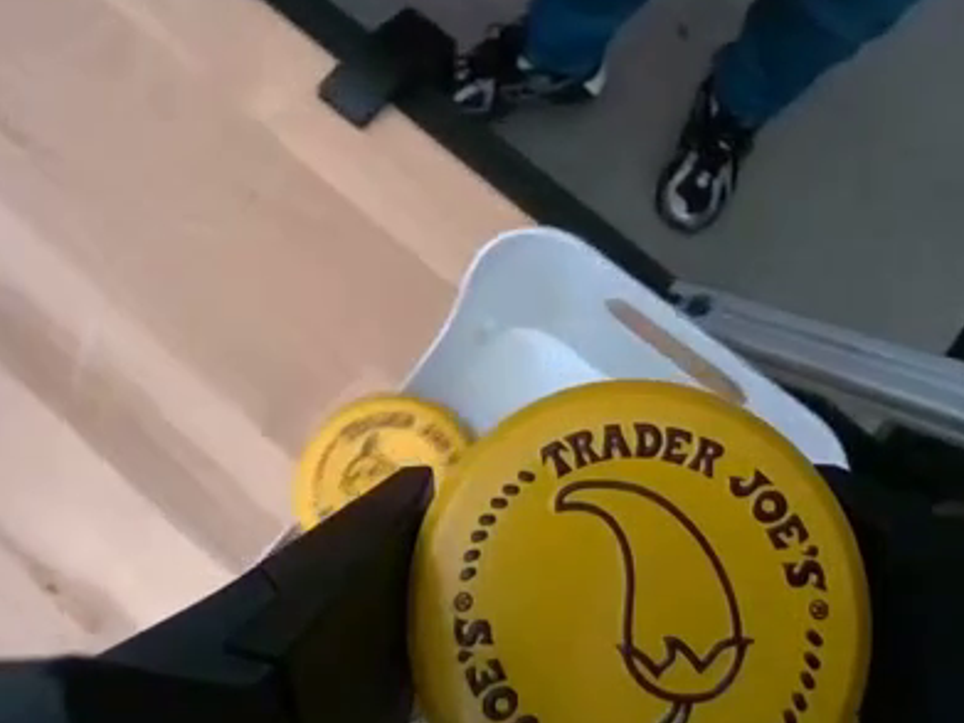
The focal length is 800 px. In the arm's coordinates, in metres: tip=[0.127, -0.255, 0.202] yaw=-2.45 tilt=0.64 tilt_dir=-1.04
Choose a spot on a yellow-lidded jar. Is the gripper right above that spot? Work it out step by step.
Yellow-lidded jar: pixel (639, 595)
Going straight down, the gripper lands at: (617, 515)
Gap right in the picture ~ -0.003 m
Gap up in the picture ~ -0.012 m
Picture right, in the arm's axes = (cos(yaw), sin(yaw)) = (cos(-2.45), sin(-2.45)) = (-0.770, -0.638)
Picture up, in the arm's axes = (-sin(yaw), cos(yaw)) = (0.638, -0.770)
Move = gap right * picture right + gap up * picture up = -0.003 * (-0.770, -0.638) + (-0.012) * (0.638, -0.770) = (-0.005, 0.011) m
Goal = tip + move = (0.127, -0.255) + (-0.005, 0.011) = (0.122, -0.244) m
Distance to move = sqrt((-0.005)**2 + 0.011**2) = 0.012 m
Lined up (within 0.02 m)? 0.012 < 0.02, so yes
